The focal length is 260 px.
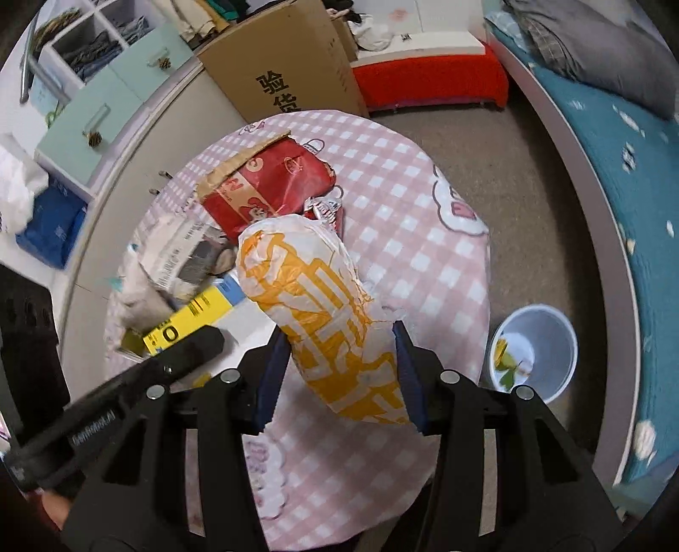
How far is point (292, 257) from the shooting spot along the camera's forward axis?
99 millimetres

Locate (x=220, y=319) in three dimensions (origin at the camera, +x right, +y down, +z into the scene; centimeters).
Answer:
(-8.6, 4.0, 16.8)

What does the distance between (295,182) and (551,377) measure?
0.742 metres

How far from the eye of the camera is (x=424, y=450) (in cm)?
13.1

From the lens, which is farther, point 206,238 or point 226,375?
point 206,238

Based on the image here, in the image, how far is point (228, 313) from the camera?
171 mm

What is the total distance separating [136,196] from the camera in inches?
22.45

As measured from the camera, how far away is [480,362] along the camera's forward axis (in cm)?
14.5

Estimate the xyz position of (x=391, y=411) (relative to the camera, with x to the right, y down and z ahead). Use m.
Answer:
(0.024, 0.072, 0.111)

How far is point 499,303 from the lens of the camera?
76.2 centimetres

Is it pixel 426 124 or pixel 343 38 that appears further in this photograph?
pixel 426 124

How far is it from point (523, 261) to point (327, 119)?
846 millimetres

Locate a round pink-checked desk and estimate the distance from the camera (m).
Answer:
(424, 238), 0.191 m

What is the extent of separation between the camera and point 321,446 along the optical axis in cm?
15.3

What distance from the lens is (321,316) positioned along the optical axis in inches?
4.02

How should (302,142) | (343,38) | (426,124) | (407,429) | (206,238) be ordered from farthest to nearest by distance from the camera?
(426,124) → (343,38) → (302,142) → (206,238) → (407,429)

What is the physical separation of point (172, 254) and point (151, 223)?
0.716 feet

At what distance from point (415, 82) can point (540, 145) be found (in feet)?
2.284
